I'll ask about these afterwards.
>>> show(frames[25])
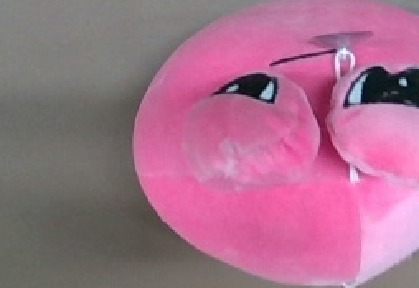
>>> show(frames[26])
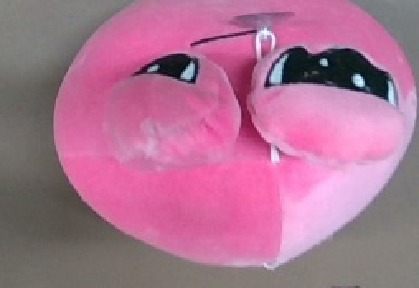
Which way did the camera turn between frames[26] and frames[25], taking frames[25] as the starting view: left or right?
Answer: right
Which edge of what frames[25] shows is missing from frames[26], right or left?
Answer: left
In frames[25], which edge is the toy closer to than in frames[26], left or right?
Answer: right
